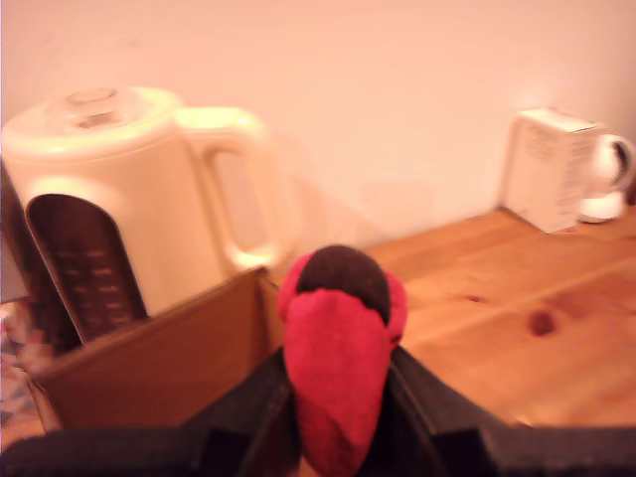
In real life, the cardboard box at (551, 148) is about 150 mm long.
